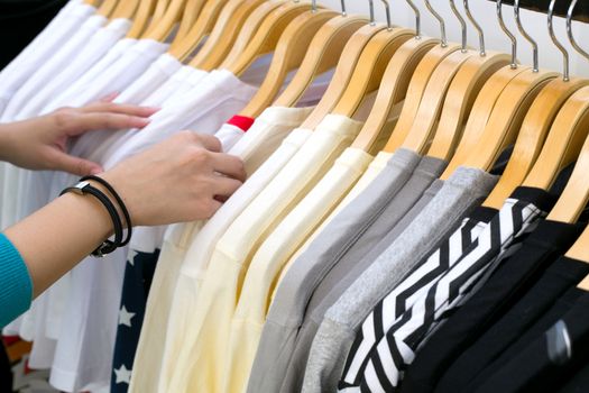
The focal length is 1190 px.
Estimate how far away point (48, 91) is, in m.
1.544
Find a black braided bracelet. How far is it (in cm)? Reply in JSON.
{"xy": [111, 211], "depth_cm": 120.0}
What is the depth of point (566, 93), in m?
1.134
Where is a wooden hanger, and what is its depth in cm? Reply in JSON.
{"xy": [393, 90], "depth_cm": 124.7}
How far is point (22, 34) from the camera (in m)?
1.858
